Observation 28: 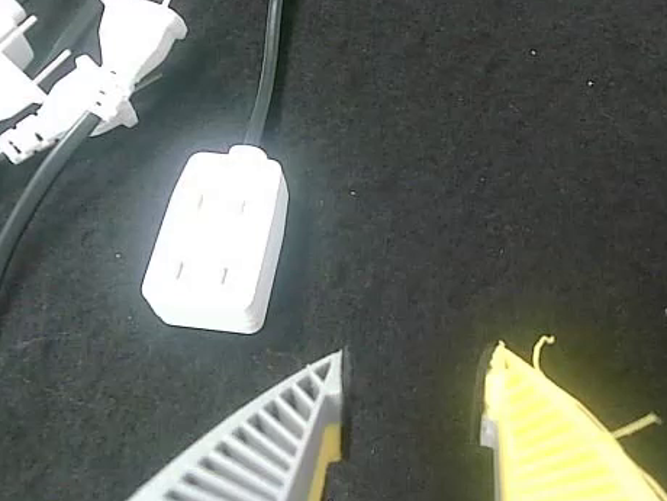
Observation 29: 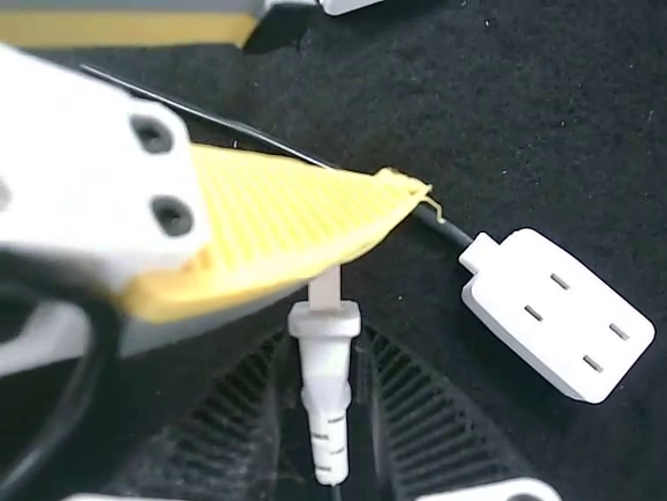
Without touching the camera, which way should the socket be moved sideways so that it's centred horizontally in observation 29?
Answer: left
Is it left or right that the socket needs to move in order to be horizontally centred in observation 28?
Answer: right
